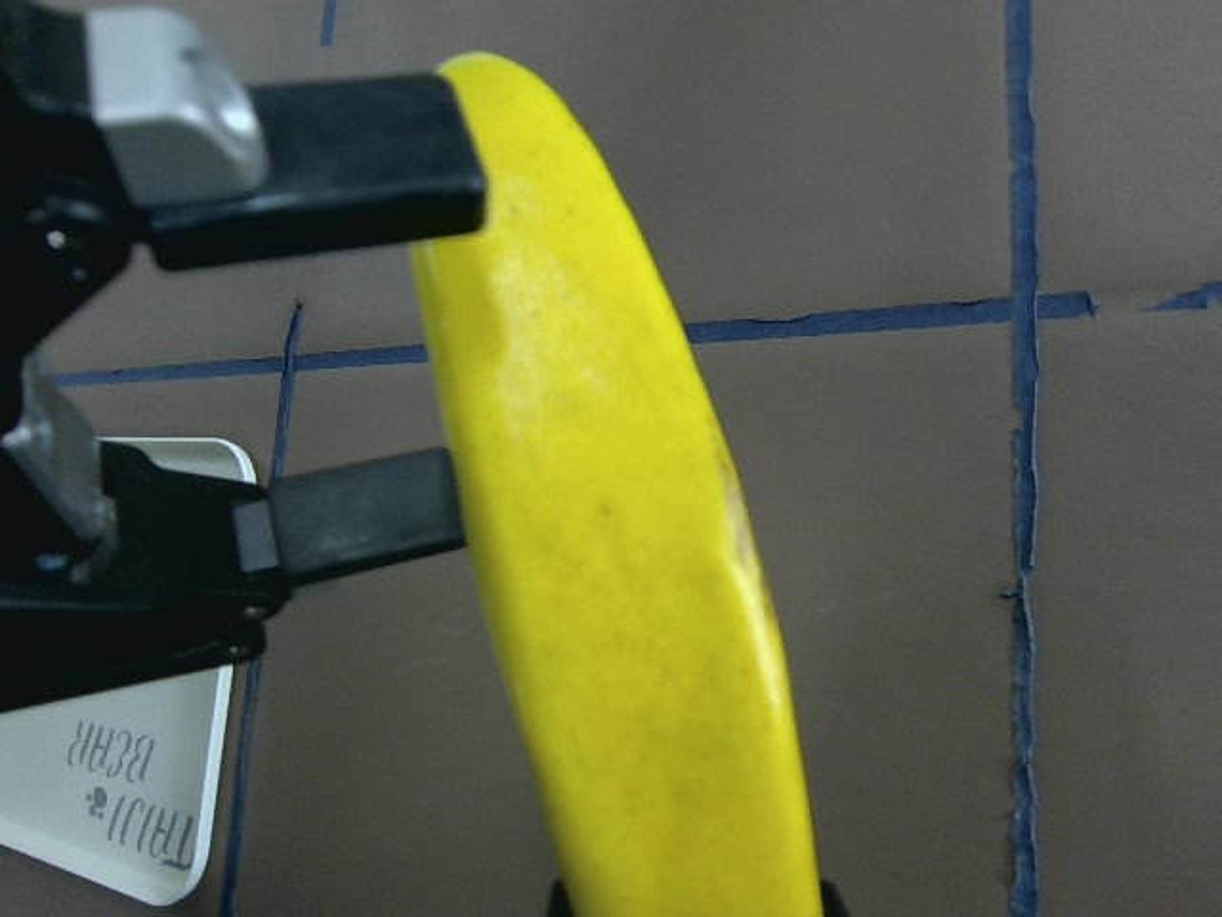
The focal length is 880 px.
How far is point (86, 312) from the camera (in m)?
0.63
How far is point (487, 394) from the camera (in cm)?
12.3
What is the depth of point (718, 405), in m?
0.40
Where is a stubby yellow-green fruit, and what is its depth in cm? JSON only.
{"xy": [604, 516], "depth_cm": 11.9}
